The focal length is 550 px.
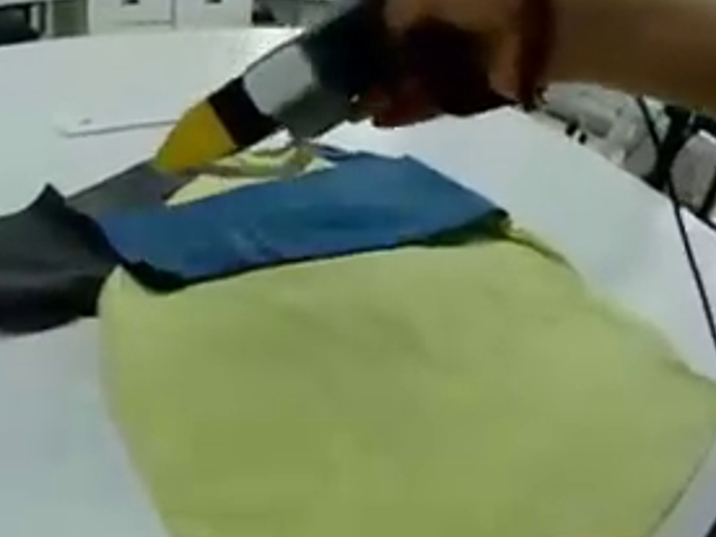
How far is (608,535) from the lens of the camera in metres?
0.222

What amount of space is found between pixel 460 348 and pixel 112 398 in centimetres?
19.3

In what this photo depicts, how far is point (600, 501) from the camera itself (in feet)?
0.783

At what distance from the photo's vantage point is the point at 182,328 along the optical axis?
0.274 metres

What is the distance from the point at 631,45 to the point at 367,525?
0.232m

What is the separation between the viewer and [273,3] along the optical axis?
3.338m

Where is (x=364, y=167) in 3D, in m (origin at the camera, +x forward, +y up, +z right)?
(0.505, 0.093, 0.008)

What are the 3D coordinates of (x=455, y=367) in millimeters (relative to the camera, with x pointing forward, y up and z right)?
(300, -53, 56)

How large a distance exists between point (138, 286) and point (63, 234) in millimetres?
81

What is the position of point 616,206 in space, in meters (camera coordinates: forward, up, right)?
(0.625, 0.081, 0.325)

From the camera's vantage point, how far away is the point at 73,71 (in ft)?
2.272

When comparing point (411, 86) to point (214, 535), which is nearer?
point (214, 535)

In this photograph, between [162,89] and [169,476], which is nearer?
[169,476]

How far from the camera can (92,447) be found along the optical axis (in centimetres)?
20.1

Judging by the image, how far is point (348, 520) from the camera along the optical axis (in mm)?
203

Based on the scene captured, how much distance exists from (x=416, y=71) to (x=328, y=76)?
0.042 metres

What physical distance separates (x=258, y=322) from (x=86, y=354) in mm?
93

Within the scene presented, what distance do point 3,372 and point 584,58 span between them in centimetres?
30.9

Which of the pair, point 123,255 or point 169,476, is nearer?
point 169,476

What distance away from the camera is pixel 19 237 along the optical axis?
1.018 ft

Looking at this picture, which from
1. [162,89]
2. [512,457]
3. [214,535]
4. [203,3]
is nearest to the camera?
[214,535]

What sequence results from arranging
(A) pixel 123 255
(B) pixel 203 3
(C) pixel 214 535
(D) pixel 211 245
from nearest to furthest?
(C) pixel 214 535 → (A) pixel 123 255 → (D) pixel 211 245 → (B) pixel 203 3

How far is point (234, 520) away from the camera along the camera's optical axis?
190 mm
